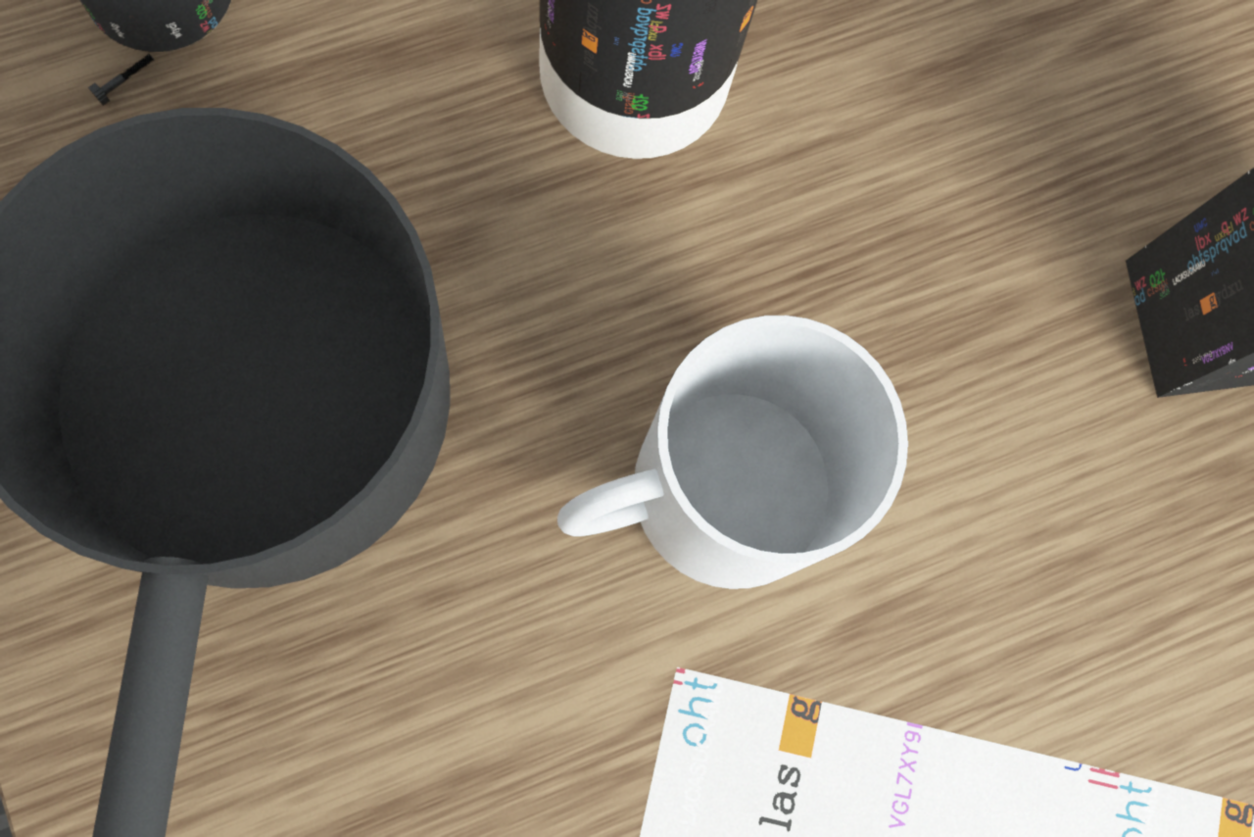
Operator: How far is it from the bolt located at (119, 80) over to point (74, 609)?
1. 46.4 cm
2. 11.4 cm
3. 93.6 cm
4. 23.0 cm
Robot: 4.
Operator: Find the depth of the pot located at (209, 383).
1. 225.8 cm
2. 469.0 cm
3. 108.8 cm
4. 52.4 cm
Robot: 4.
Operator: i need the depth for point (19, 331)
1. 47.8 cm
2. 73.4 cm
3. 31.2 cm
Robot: 1.
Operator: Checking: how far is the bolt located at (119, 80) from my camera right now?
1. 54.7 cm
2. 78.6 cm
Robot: 1.
